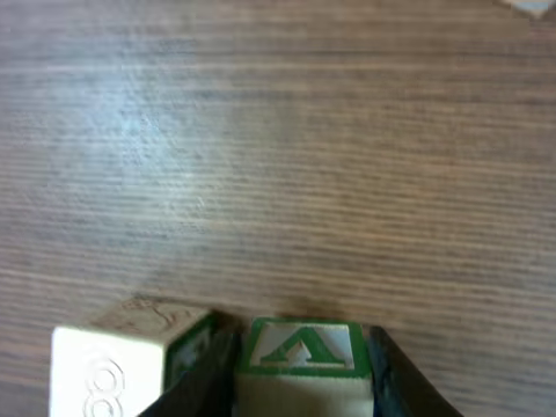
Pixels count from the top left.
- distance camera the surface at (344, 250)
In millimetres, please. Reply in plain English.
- 109 mm or so.
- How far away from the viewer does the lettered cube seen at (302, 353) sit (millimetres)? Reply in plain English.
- About 84 mm from the camera.
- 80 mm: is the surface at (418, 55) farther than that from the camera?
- Yep.
